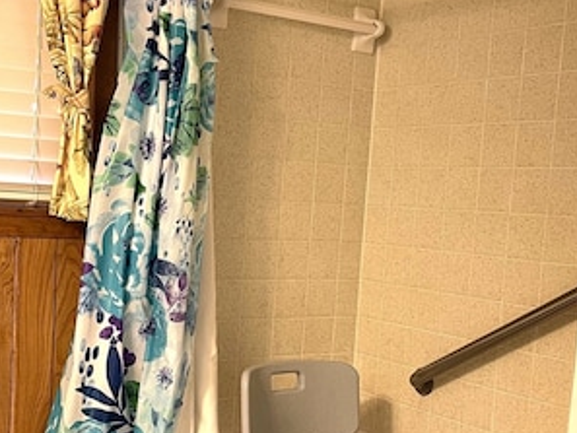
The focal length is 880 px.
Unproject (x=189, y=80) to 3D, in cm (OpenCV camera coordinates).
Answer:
(-23, -32, 210)

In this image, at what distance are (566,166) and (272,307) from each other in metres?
0.93

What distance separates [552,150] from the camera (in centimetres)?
236

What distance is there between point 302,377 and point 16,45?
1140 mm

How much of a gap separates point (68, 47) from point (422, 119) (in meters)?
1.10

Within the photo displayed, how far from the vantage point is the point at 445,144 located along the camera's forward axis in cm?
264

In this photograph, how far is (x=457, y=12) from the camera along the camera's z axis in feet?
8.65

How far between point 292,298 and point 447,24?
93 cm

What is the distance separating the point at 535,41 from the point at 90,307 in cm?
136

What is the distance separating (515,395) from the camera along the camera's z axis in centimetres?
239

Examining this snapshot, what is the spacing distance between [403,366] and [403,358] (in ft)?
0.08

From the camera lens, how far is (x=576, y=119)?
91.2 inches

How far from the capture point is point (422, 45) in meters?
2.74

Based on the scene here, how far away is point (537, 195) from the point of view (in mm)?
2388

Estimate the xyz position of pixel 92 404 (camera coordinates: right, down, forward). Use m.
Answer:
(-0.47, 0.45, 2.06)

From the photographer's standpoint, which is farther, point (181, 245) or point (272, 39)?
point (272, 39)

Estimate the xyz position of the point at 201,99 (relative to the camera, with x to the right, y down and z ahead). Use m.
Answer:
(-0.21, -0.28, 2.16)

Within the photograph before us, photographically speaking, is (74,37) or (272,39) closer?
(74,37)

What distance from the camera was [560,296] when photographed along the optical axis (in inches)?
89.9

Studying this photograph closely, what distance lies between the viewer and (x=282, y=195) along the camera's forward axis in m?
2.68

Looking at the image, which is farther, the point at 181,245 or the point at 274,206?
the point at 274,206
